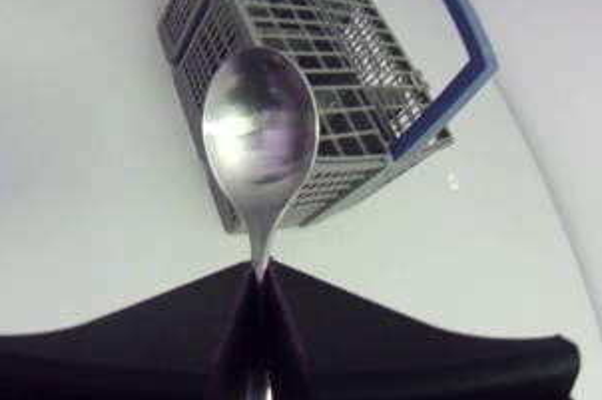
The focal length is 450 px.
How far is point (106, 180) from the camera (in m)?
0.311
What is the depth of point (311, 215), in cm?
34.3
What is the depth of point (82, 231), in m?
0.284
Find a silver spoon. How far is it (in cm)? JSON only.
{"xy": [272, 178], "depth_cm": 10.6}
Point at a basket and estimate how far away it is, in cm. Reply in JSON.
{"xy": [290, 6], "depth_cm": 30.8}
